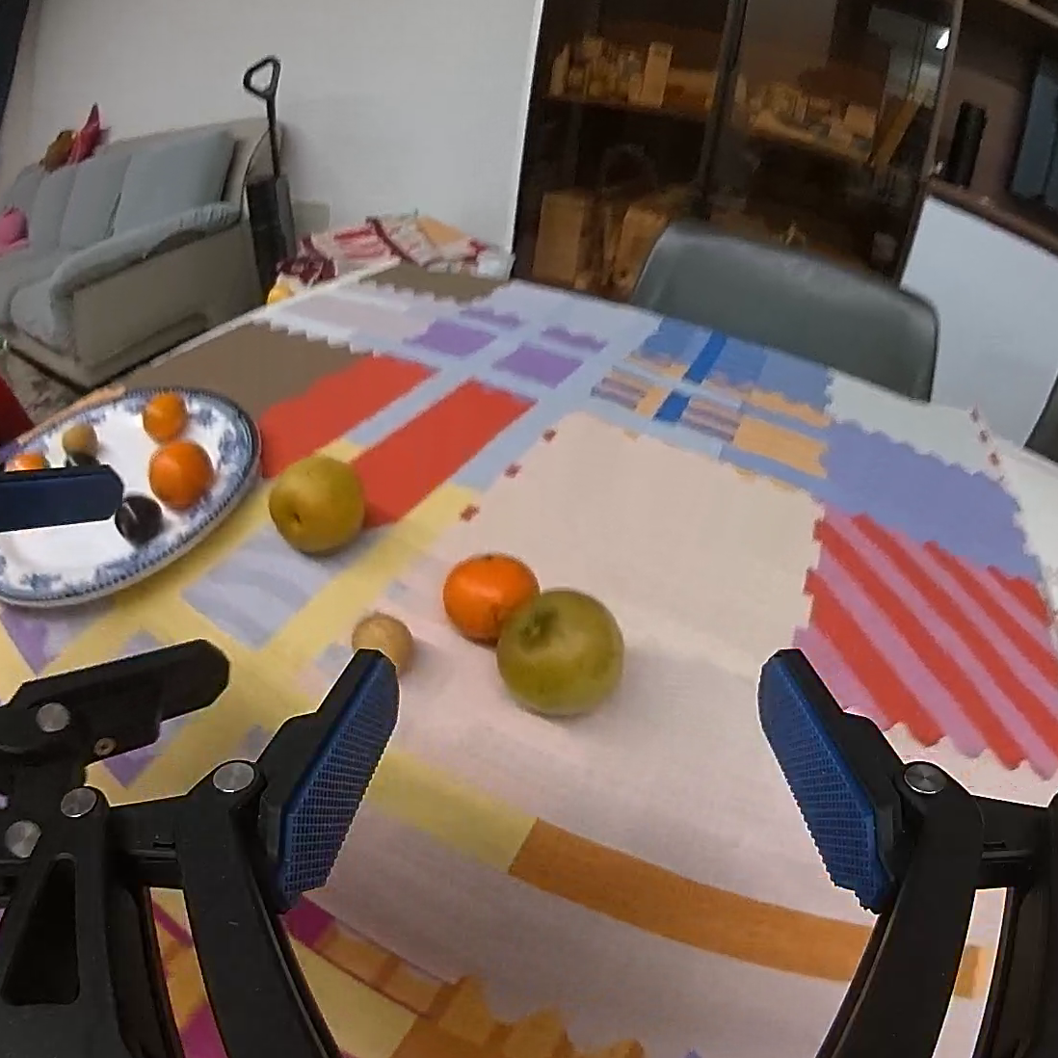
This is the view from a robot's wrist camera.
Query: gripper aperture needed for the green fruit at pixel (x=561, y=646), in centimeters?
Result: My estimate is 4.8cm.
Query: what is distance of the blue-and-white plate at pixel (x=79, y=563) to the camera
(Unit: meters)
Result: Maybe 0.236m.
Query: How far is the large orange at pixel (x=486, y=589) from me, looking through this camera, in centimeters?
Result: It's roughly 24.2cm from the lens.
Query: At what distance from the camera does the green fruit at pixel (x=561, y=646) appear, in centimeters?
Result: Somewhere near 21.0cm.
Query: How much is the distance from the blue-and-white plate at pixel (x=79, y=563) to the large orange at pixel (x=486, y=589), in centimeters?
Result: I'd say 23.2cm.
